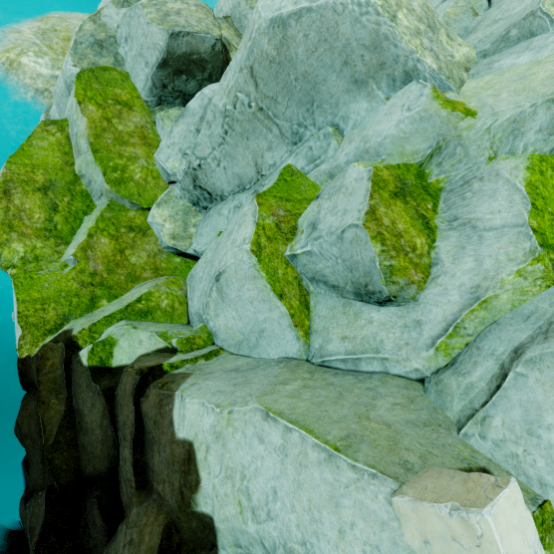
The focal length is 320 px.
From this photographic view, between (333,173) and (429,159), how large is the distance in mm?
1213

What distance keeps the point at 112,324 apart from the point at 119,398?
161cm

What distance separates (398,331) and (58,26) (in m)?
13.6

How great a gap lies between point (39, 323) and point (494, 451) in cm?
633

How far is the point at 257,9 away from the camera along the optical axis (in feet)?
13.5

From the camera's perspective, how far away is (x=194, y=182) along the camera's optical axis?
634 cm

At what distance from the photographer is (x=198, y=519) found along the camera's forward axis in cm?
285

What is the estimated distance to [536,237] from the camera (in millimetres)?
2690

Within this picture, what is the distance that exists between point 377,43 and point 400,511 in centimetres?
468

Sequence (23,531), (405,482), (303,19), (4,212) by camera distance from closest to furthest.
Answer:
1. (405,482)
2. (303,19)
3. (4,212)
4. (23,531)

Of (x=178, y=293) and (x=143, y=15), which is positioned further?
(x=143, y=15)

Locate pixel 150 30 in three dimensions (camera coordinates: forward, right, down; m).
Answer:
(6.49, -2.64, -5.16)

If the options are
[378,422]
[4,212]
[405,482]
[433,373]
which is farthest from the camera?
[4,212]

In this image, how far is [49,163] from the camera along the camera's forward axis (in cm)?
635

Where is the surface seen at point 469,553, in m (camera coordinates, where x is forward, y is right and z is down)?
(1.39, 0.81, 1.16)

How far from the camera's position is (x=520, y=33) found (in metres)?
4.26

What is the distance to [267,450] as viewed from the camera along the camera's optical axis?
7.73ft

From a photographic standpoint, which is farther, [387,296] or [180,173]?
[180,173]

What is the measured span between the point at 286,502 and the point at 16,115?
11859mm

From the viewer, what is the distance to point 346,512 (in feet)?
6.06

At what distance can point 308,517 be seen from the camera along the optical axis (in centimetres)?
202

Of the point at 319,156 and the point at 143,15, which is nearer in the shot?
the point at 319,156

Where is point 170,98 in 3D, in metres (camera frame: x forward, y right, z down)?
(7.48, -2.55, -4.29)
